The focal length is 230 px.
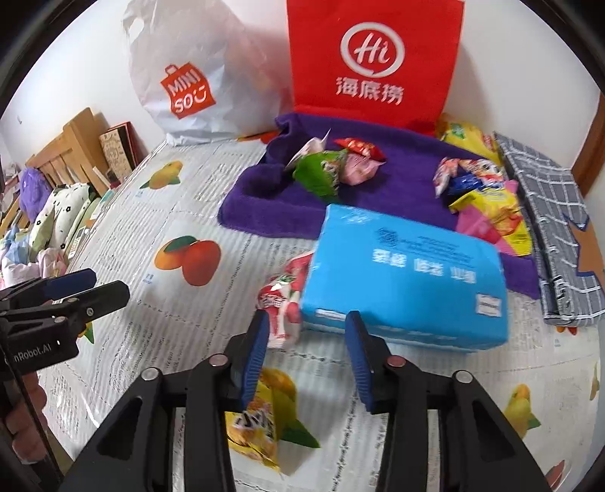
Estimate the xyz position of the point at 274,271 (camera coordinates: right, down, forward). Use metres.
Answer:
(-0.030, 0.012, 0.209)

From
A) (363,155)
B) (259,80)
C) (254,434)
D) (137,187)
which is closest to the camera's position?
(254,434)

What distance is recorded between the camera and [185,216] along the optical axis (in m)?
0.250

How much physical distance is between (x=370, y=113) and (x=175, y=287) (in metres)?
0.340

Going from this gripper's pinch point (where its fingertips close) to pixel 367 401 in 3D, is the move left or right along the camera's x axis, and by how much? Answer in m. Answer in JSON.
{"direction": "right", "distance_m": 0.019}

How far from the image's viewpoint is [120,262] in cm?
21.8

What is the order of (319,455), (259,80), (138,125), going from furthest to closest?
1. (138,125)
2. (259,80)
3. (319,455)

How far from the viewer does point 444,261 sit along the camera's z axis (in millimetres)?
141

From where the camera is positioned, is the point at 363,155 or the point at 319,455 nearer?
the point at 319,455

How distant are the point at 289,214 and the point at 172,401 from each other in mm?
172

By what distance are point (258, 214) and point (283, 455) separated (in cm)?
20.7

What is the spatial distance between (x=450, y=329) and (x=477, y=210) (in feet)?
0.471

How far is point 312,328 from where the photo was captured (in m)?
0.170

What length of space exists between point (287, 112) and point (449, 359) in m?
0.414

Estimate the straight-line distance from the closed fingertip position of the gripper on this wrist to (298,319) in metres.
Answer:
0.008

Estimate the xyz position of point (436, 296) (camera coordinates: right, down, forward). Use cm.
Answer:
(8.1, 2.5, 13.0)

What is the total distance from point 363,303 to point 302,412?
0.095 meters

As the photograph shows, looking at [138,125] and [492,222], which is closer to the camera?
[492,222]

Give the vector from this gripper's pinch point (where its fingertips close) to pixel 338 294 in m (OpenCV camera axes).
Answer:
(0.017, -0.015, 0.006)

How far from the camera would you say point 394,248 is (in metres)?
0.148

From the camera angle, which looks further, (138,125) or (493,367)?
(138,125)

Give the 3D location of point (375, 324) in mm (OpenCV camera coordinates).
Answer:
(40, 40, 130)

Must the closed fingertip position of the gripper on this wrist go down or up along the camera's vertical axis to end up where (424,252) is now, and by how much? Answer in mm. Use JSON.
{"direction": "up", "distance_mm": 40}

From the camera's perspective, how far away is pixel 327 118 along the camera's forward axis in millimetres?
307

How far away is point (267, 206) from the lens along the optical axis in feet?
0.673

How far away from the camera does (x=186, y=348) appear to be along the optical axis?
6.67 inches

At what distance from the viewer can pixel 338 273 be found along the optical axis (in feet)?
0.463
